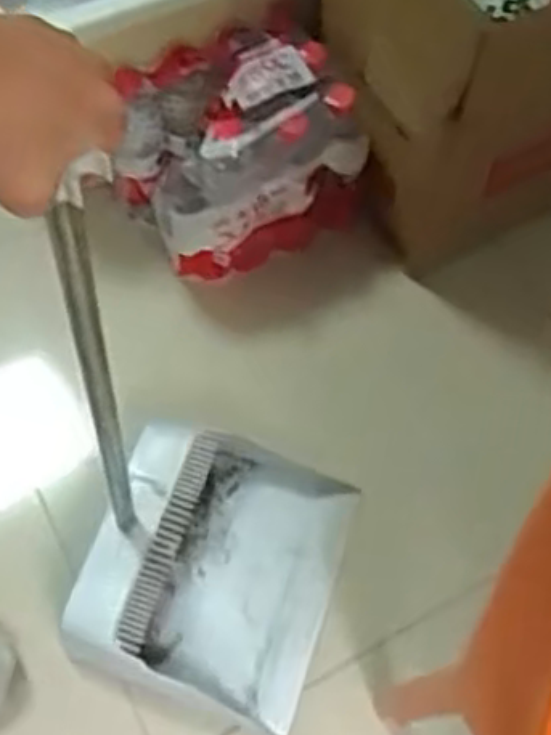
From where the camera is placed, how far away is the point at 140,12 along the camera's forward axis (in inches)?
42.46

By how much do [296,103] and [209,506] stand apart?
429mm

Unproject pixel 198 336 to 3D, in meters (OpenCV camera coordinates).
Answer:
(-0.088, -0.037, 1.240)

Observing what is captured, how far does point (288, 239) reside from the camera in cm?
126.5

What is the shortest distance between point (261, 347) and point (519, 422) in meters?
0.304

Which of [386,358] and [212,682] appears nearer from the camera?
[212,682]

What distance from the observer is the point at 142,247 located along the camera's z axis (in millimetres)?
1234

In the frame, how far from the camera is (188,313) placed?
1240 millimetres

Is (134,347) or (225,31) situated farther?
(134,347)

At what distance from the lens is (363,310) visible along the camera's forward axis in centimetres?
124.1

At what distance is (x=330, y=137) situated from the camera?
1118 mm

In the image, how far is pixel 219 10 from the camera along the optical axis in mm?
1082

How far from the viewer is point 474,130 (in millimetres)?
1016

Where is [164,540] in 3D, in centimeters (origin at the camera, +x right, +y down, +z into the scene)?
(-11.1, 17.2, 111.3)

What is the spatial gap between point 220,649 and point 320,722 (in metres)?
0.117

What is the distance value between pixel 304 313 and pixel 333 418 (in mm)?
128

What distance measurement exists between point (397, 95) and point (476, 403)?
361mm

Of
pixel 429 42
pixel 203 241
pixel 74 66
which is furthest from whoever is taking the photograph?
pixel 203 241

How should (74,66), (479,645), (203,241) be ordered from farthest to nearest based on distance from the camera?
(203,241) → (479,645) → (74,66)

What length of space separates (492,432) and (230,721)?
0.404 m

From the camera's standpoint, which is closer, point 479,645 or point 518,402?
point 479,645

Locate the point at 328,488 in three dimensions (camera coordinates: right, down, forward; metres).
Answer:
(0.056, 0.125, 1.134)

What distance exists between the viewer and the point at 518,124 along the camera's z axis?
1.029 m
